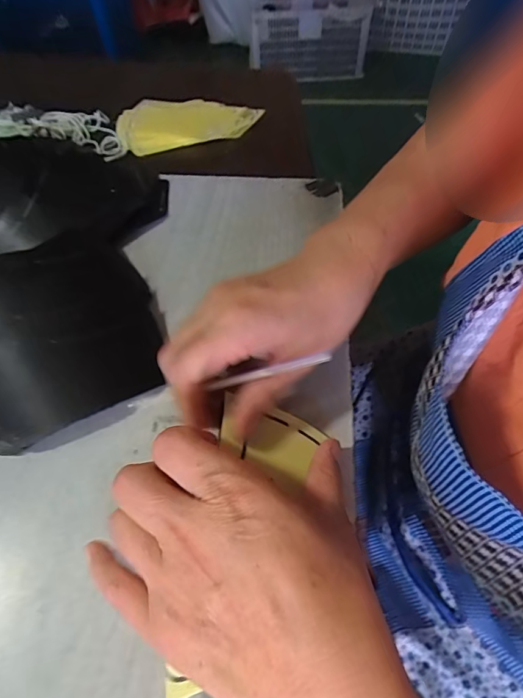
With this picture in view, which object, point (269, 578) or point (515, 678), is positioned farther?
point (515, 678)

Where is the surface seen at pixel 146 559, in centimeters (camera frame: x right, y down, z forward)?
(-5.0, 9.2, 18.7)

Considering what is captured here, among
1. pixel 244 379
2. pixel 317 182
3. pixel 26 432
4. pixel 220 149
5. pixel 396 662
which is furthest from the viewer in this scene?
pixel 220 149

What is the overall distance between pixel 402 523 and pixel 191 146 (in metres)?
0.446

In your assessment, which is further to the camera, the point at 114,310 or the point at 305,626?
the point at 114,310

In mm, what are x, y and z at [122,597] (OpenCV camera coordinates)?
(-62, 110, 191)

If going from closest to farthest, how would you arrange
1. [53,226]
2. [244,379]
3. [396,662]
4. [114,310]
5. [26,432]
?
[396,662]
[244,379]
[26,432]
[114,310]
[53,226]

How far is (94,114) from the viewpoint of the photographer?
540 millimetres

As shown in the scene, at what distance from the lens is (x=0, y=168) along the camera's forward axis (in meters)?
0.400

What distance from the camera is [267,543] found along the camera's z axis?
168mm

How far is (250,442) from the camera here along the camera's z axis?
0.812ft

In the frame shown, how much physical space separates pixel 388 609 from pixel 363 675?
0.251 meters

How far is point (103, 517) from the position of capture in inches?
9.57

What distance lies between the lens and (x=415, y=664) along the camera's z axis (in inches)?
13.04

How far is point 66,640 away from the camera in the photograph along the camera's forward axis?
0.695 ft

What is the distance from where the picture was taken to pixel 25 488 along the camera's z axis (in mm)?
256

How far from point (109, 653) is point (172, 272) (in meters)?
0.259

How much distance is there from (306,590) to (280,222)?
12.11 inches

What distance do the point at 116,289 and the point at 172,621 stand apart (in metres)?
0.236

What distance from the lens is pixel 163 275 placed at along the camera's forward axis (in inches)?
14.00

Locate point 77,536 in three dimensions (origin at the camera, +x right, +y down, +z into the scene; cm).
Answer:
(-10.2, 10.4, 23.8)

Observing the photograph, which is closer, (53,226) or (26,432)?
(26,432)

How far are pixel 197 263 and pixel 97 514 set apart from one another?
8.16 inches
